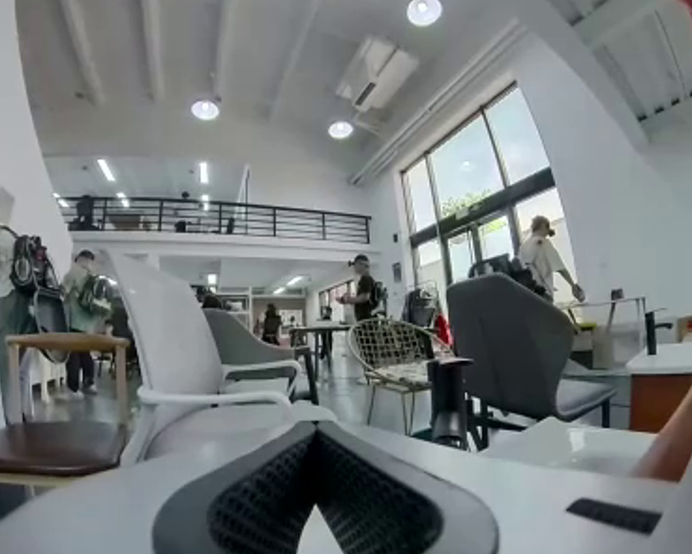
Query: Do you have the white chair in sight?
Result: Yes
